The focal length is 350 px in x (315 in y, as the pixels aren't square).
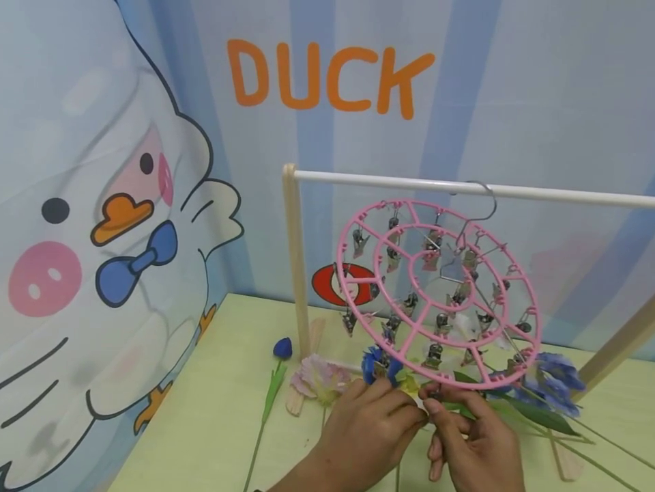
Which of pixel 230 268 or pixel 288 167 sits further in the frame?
pixel 230 268

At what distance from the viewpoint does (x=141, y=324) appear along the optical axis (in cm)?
49.3

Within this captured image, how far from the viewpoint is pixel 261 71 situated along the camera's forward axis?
0.471 m

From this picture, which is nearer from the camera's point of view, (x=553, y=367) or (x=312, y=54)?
(x=312, y=54)

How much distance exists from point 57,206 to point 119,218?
77 millimetres

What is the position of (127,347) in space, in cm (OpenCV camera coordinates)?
(-28.2, 15.8, 47.6)

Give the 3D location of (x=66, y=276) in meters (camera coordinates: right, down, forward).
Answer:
(-0.277, 0.036, 0.354)

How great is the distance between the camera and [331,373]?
0.604m

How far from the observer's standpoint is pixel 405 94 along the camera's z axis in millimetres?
464

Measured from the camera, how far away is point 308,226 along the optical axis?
639mm

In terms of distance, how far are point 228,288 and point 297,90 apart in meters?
0.512

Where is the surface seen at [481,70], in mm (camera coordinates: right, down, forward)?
(184, -232, 440)

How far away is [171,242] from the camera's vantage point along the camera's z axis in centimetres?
51.9

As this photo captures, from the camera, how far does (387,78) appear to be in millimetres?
458

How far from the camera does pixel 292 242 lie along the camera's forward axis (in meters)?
0.462

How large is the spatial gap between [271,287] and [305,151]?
1.272ft

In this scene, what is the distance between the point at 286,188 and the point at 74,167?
219mm

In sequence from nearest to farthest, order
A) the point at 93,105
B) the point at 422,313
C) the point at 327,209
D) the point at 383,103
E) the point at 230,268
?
the point at 93,105, the point at 422,313, the point at 383,103, the point at 327,209, the point at 230,268

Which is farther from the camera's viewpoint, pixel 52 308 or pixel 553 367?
pixel 553 367

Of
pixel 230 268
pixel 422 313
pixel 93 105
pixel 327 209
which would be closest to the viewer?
pixel 93 105

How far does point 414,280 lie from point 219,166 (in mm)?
389

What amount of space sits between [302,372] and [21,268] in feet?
1.519

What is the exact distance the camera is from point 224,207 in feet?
2.170
